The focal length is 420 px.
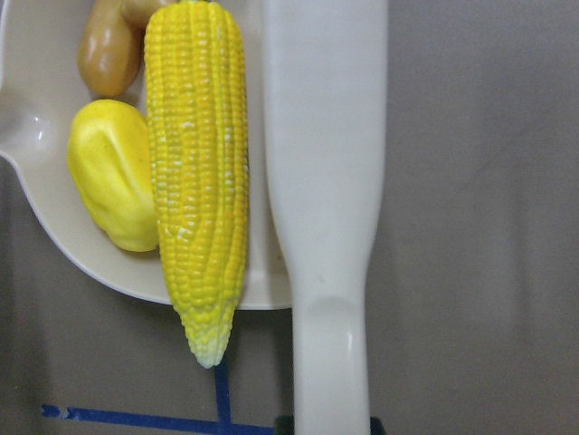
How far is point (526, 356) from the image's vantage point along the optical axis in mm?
244

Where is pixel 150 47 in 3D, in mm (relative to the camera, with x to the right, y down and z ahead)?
(-74, -89, 222)

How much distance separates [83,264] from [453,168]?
0.714 feet

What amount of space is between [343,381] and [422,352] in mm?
147

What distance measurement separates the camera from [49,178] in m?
0.248

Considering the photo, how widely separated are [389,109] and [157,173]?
0.447 feet

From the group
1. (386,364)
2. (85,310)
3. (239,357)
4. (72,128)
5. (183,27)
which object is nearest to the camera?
(183,27)

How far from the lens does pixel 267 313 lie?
0.910ft

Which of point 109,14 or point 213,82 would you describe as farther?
point 109,14

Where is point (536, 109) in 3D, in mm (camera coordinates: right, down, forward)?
(134, -58, 227)

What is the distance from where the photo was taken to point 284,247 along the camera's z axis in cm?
13.6

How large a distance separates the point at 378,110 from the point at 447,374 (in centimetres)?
19.2

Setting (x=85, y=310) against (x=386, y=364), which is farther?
(x=85, y=310)

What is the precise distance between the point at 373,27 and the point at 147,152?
6.08 inches

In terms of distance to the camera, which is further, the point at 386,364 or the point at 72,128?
the point at 386,364

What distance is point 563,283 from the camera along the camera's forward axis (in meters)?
0.234

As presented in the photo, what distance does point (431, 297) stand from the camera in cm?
25.2

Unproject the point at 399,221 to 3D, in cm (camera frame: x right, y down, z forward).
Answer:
(6.5, 0.3, 25.0)

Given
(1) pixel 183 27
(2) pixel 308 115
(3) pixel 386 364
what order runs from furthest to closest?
1. (3) pixel 386 364
2. (1) pixel 183 27
3. (2) pixel 308 115

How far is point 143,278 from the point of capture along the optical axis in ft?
0.795

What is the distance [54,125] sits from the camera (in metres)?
0.255

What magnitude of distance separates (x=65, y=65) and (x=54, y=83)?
1.4 cm

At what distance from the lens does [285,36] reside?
0.422 feet
